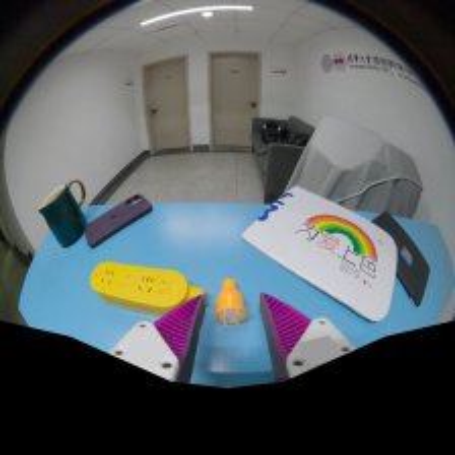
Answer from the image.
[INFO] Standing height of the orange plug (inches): 1.6
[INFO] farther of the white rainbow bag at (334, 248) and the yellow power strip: white rainbow bag
